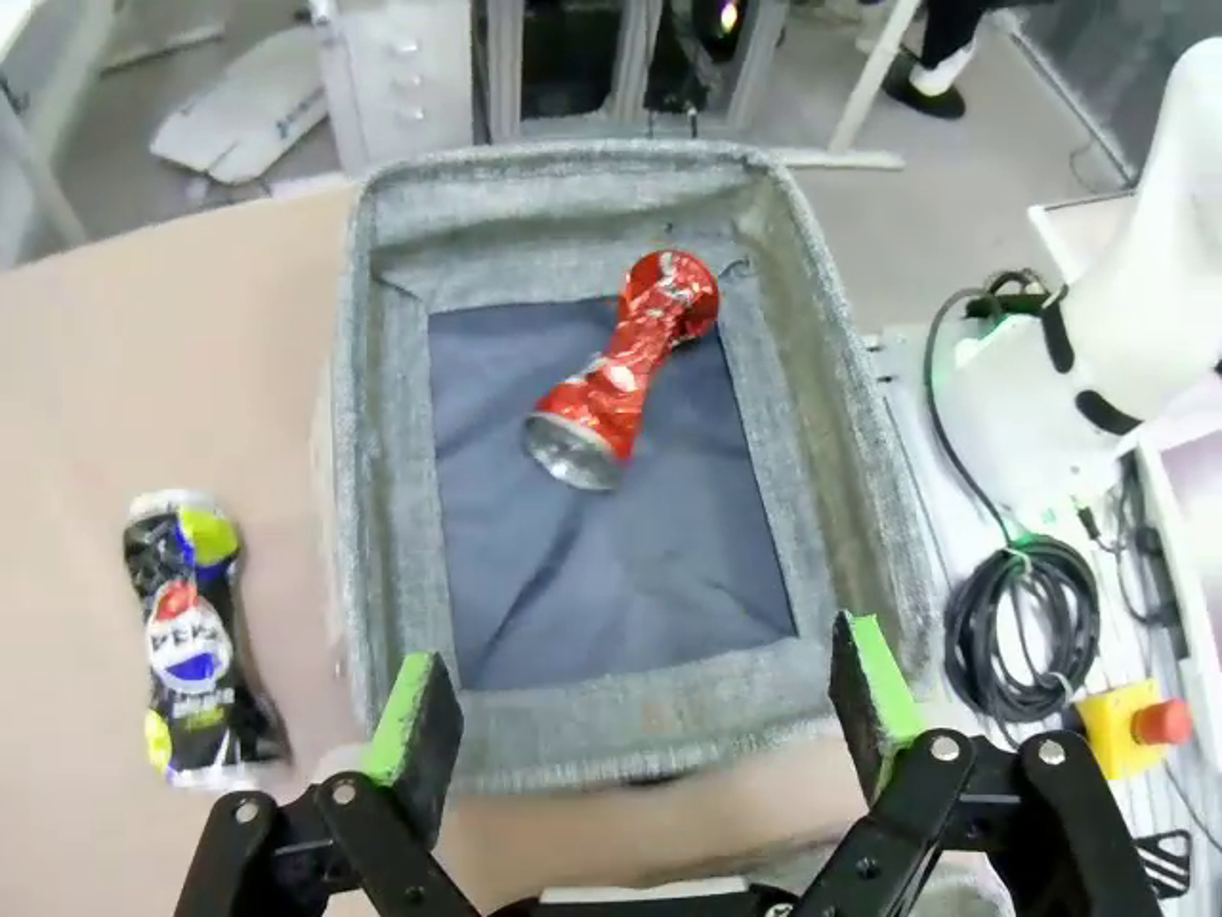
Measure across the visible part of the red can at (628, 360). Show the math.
Real size ~ 13.6 cm
Edges: (555, 478), (693, 257)
Size in pixels = sqrt((693 - 555)**2 + (478 - 257)**2) = 261 px
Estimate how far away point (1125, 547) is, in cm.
51.8
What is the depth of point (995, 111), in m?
1.936
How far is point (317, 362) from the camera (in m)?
0.353
